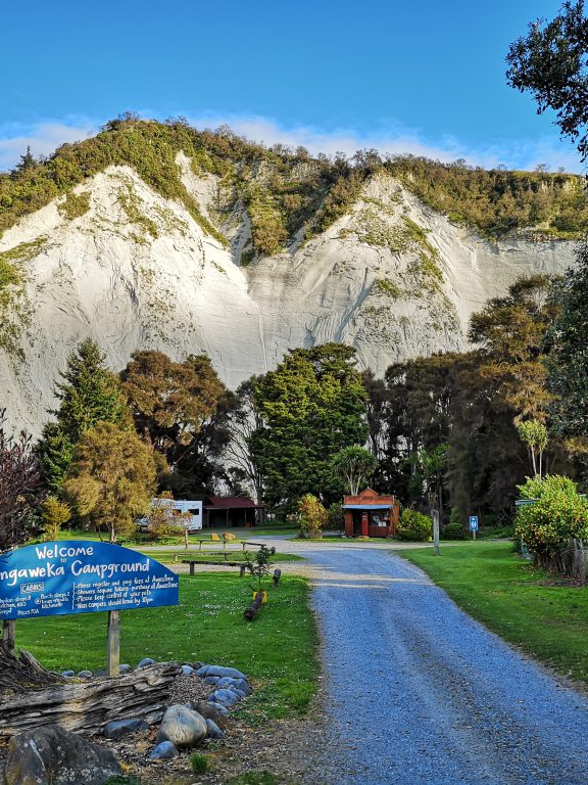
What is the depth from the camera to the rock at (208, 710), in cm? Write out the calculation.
Edges: (194, 705), (226, 717)
True size parallel to the image plane ≈ 38.1 cm
Size in pixels = √((226 − 194)² + (717 − 705)²) = 34 px
Focal length ≈ 670 px
Distance from the camera = focal length × true size ÷ size in pixels = 670 × 38.1 ÷ 34 = 750.8 cm
